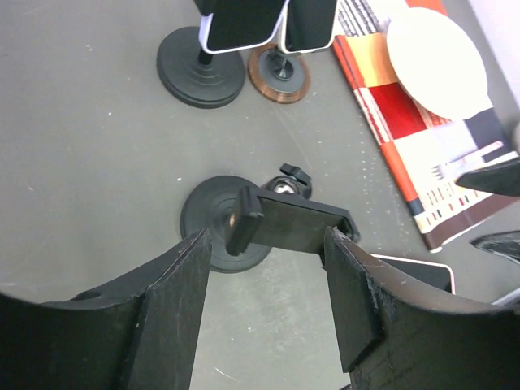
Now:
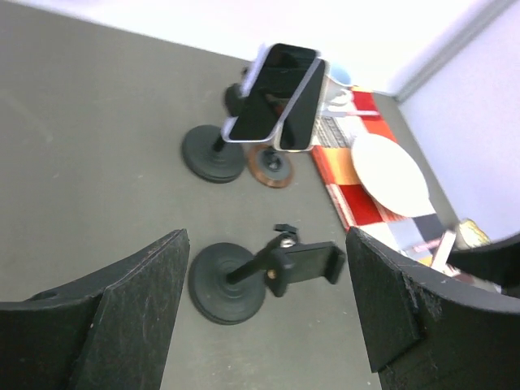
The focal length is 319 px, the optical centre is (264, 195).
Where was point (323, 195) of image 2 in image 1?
[350, 104]
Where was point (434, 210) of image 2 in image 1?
[492, 105]
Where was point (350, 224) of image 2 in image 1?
[385, 139]
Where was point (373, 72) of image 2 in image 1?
out of view
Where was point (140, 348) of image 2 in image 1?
on the gripper
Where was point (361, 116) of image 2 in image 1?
out of view
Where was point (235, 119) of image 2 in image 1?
[209, 18]
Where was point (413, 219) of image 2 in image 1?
[465, 121]
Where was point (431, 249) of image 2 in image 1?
[484, 156]
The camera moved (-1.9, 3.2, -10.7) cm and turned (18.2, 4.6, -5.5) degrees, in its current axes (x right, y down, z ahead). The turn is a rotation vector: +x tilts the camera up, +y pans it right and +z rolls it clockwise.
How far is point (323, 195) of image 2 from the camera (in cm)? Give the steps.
Match in image 1: (350, 104)
Lens distortion: small
Corrected for the turn = (350, 104) rotated by (-18.2, -4.6, 5.5) degrees = (324, 215)
Parallax in y = 215 - 195 = 20 px
Pixels from centre = 215 - 195 = 20 px
Depth = (focal length × move down - pixels from centre × move ahead) / parallax = (319 × 3.2 - 20 × (-10.7)) / 20 = (1020.8 - (-214)) / 20 = 1234.8 / 20 = 61.7 cm
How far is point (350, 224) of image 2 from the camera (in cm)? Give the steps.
Match in image 1: (385, 139)
Lens distortion: small
Corrected for the turn = (385, 139) rotated by (-18.2, -4.6, 5.5) degrees = (356, 252)
Parallax in y = 252 - 224 = 28 px
Pixels from centre = 252 - 195 = 57 px
Depth = (focal length × move down - pixels from centre × move ahead) / parallax = (319 × 3.2 - 57 × (-10.7)) / 28 = (1020.8 - (-609.9)) / 28 = 1630.7 / 28 = 58.2 cm
